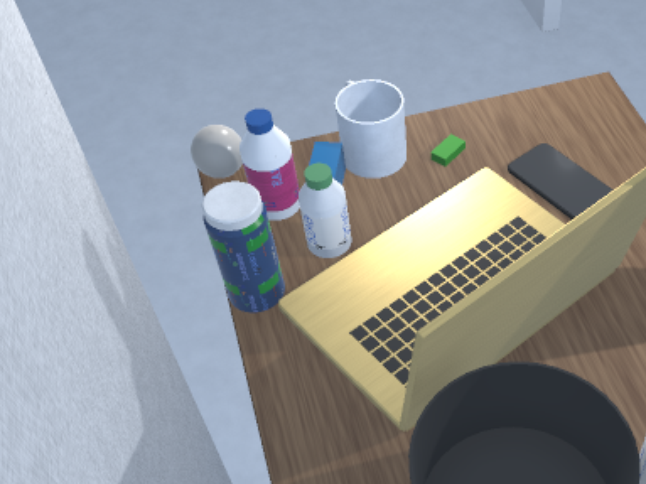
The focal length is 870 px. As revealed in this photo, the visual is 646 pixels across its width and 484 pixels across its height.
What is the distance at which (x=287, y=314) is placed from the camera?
3.251 feet

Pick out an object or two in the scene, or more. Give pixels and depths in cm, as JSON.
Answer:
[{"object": "bottle", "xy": [324, 213], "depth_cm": 99.9}, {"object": "phone", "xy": [559, 179], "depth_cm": 109.0}, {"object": "jar", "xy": [243, 247], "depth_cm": 92.4}]

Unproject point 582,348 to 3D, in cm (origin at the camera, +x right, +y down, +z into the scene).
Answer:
(28.4, 11.5, 92.4)

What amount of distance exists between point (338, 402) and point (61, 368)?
29.5cm

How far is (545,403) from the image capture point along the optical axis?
820mm

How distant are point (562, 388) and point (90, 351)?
1.477ft

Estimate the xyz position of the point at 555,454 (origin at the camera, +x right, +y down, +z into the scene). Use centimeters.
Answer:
(23.2, 21.2, 83.7)

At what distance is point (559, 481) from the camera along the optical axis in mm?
817

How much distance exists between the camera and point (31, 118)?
2.987 ft

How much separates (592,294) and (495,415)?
0.717ft

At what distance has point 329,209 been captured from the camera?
99.7cm

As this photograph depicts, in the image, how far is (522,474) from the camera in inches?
32.56

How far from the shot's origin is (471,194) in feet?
3.555

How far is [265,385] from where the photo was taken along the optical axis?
0.942 metres
